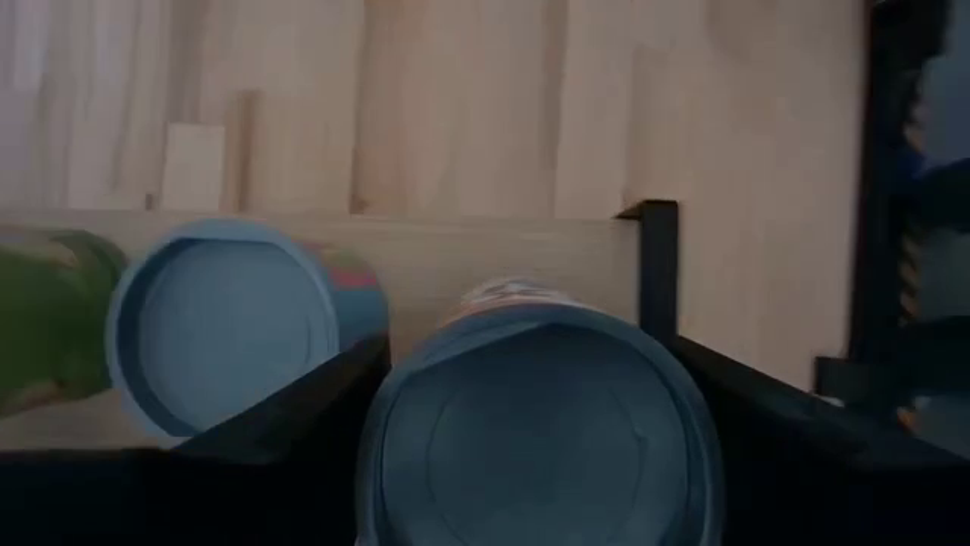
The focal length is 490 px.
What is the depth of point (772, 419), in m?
0.07
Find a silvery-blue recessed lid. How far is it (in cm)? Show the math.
Location: (223, 317)
Edge pixels: (112, 379), (317, 256)
Span in pixels = √((317 − 112)² + (379 − 256)²) = 239 px
Physical span ≈ 6.4 cm
Depth = focal length × physical span ÷ span in pixels = 490 × 6.4 ÷ 239 = 13.1 cm
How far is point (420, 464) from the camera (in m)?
0.10
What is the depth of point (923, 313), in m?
0.33
